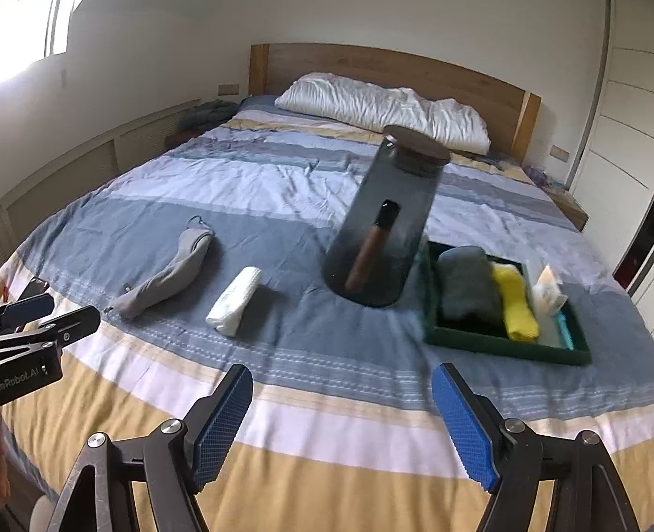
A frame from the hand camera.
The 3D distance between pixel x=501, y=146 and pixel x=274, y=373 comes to 1928 millimetres.
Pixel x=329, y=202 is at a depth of 669 millimetres.
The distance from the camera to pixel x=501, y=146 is 1541 millimetres.
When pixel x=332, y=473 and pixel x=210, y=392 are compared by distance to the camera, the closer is pixel x=332, y=473.
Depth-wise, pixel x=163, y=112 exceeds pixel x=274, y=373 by 1178 millimetres.
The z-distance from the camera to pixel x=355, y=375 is 328 millimetres.
